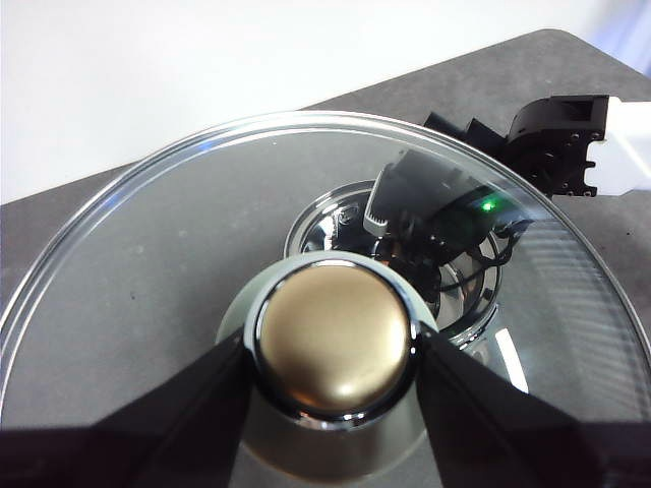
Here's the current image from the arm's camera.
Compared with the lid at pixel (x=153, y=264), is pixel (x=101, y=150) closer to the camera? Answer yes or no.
No.

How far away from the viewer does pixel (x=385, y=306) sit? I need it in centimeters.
Approximately 11.3 cm.

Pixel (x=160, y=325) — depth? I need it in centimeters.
Approximately 57.5 cm.

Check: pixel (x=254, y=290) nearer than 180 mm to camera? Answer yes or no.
Yes.

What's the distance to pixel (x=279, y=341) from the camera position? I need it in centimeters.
Approximately 10.8 cm.

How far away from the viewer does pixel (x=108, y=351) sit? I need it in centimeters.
Approximately 55.7 cm.

